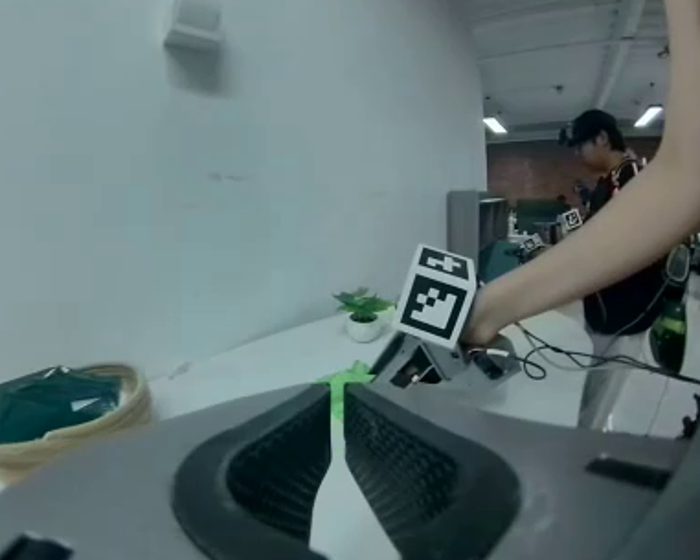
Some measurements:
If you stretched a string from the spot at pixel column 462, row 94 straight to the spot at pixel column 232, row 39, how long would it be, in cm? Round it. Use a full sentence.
The distance separating the spot at pixel column 462, row 94 and the spot at pixel column 232, row 39 is roughly 141 cm.
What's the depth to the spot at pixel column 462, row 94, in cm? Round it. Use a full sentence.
From the viewpoint of this photo, the spot at pixel column 462, row 94 is 131 cm away.
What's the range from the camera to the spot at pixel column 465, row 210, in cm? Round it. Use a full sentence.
The camera sees the spot at pixel column 465, row 210 at a depth of 119 cm.
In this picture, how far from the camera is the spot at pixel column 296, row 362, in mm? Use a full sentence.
The distance from the camera to the spot at pixel column 296, row 362 is 467 mm.
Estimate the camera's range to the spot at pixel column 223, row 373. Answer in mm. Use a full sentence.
The distance from the camera to the spot at pixel column 223, row 373 is 427 mm.
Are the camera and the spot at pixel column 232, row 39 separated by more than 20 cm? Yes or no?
yes
